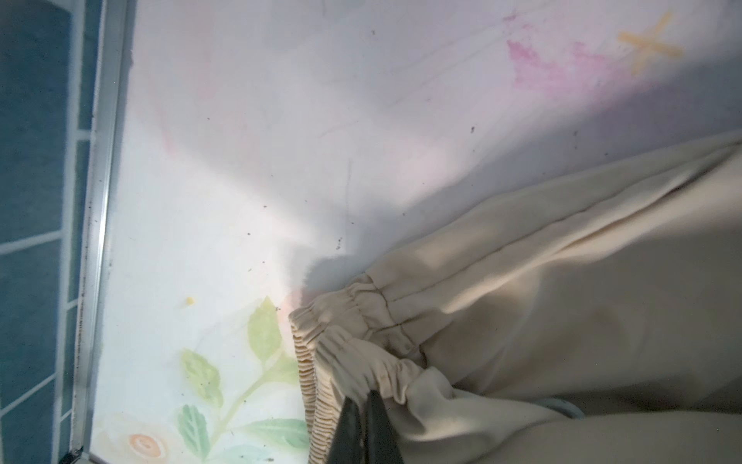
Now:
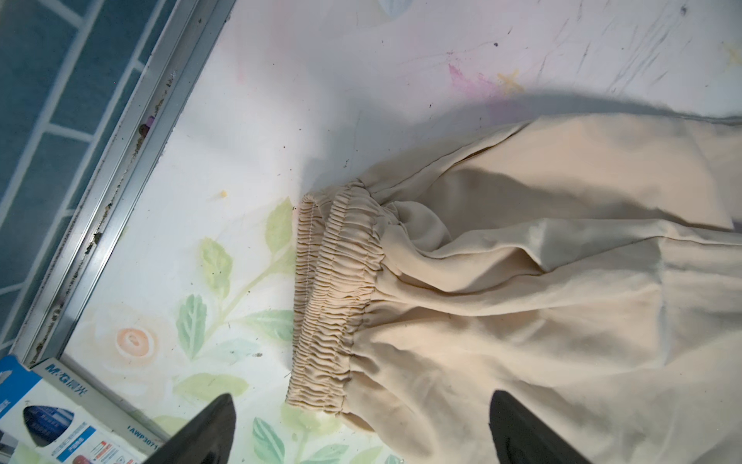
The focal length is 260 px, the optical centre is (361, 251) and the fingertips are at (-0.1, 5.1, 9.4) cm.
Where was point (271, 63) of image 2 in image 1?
[205, 118]
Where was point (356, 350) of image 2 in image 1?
out of view
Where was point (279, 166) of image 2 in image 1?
[247, 259]
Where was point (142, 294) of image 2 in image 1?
[138, 404]
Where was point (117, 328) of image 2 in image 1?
[127, 434]
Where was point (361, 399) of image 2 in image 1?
out of view
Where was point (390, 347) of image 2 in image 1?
out of view
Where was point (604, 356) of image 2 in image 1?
out of view
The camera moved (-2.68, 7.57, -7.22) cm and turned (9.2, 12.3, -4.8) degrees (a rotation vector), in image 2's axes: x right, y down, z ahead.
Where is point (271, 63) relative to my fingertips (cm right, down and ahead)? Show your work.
In image 1: (205, 118)
Lens distortion: small
With the camera's turn undone = (205, 118) rotated by (-9.2, -12.3, 4.8) degrees = (145, 135)
Shift in x = 145 − 271 = -126 px
Pixels from centre = 145 − 361 = -216 px
Depth = (focal length × move right − pixels from centre × move ahead) ÷ shift = (260 × (-2.68) − (-216) × (-7.22)) ÷ (-126) = (-696.8 − 1559.52) ÷ (-126) = -2256.32 ÷ (-126) = 17.9 cm
Right of the camera ≈ -6.2 cm
Down from the camera ≈ -12.1 cm
Offset = (right, down, depth) − fingertips = (-6.2, -12.1, 17.9) − (-0.1, 5.1, 9.4) = (-6.1, -17.2, 8.5) cm
Between the fingers? no
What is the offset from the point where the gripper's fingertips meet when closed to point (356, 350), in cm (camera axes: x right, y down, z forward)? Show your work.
In image 1: out of view, so can't triangulate
Depth ≈ 17.5 cm
Right of the camera ≈ -0.3 cm
Down from the camera ≈ 6.2 cm
Offset = (right, down, depth) − fingertips = (-0.3, 6.2, 17.5) − (-0.1, 5.1, 9.4) = (-0.2, 1.1, 8.1) cm
Between the fingers? no
